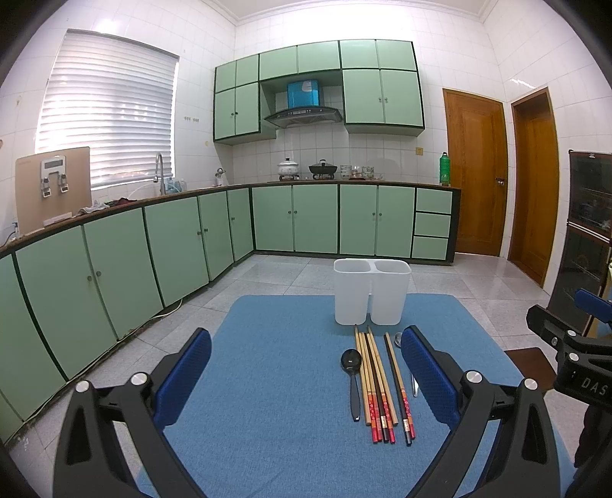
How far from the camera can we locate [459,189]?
1.807m

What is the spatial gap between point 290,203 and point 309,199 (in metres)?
0.211

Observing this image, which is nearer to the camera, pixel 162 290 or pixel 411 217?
pixel 162 290

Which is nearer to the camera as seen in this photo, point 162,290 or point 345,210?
point 162,290

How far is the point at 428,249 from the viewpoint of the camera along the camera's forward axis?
6.889 feet

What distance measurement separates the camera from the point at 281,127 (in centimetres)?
253.8

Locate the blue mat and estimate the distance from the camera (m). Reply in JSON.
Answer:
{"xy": [275, 364], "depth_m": 0.367}

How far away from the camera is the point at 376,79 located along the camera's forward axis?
174.1cm

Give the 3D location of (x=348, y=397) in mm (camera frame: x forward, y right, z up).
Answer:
(295, 62, -199)

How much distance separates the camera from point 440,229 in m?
1.999

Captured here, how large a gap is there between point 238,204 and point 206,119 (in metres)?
1.205

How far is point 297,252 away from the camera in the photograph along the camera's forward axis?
250.2cm

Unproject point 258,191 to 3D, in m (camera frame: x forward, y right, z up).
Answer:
(2.384, -0.496, 0.725)

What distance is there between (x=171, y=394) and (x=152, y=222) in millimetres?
1512

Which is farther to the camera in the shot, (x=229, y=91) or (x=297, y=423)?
(x=229, y=91)

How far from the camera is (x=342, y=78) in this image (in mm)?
1836

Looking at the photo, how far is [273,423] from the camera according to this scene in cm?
25.5

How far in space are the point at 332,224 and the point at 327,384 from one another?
2063 millimetres
